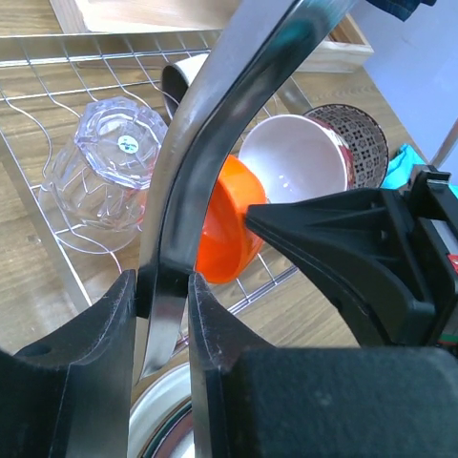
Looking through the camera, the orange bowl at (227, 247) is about 0.283m away.
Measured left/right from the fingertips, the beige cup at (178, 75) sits 0.005m right.
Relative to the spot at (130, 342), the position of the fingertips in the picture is higher.
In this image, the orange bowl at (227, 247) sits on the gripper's right.
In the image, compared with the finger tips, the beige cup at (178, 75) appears higher.
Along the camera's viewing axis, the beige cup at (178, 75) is 0.384m out.
